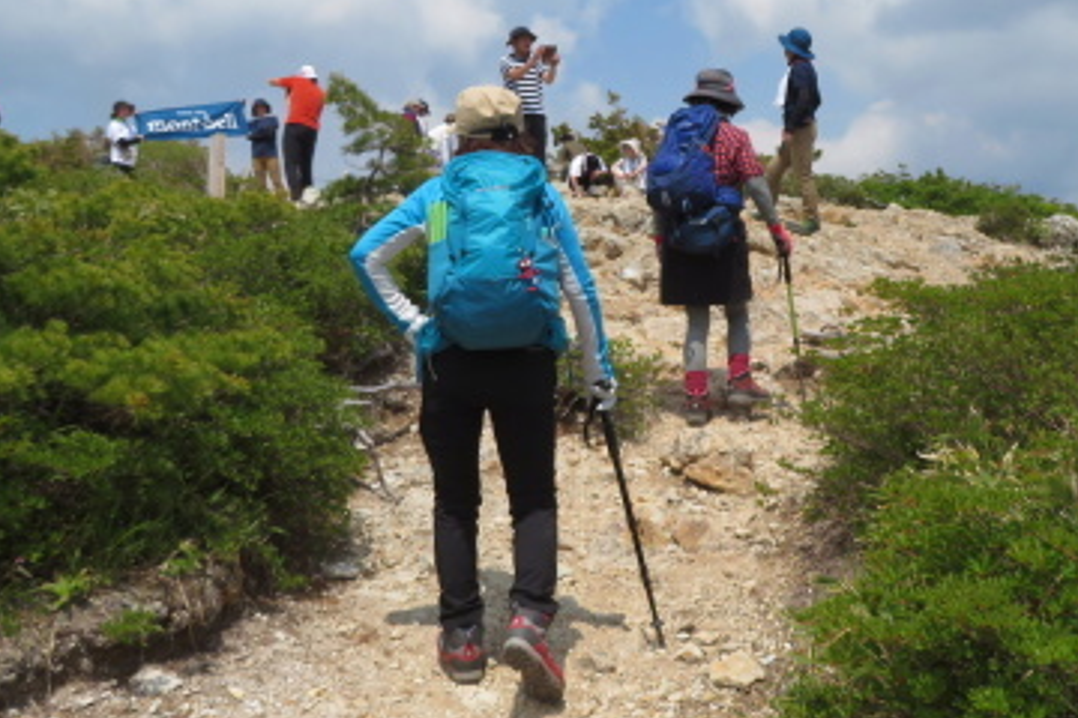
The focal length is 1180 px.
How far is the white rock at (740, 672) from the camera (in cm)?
486.7
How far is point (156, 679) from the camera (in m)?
4.52
